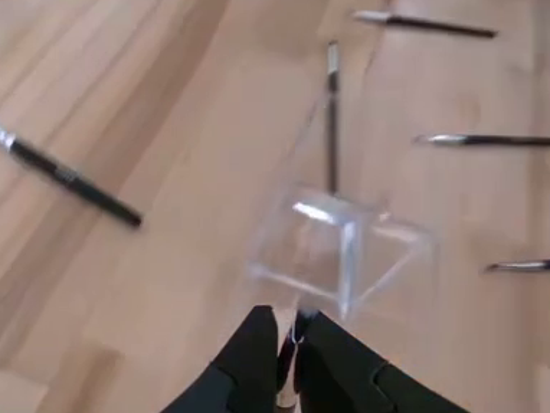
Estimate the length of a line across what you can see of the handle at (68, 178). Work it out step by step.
Real size ≈ 8.4 cm
Edge pixels: (14, 145), (140, 223)
Size in the image = √((140 - 14)² + (223 - 145)²) = 148 px
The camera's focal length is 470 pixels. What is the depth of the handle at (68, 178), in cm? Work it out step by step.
Distance = focal length × real size / size in the image = 470 × 8.4 / 148 = 26.7 cm
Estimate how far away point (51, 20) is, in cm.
31.3
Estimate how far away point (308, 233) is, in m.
0.27
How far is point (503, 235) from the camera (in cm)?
29.8
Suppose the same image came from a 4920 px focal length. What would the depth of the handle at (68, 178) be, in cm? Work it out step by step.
Distance = focal length × real size / size in the image = 4920 × 8.4 / 148 = 279.2 cm
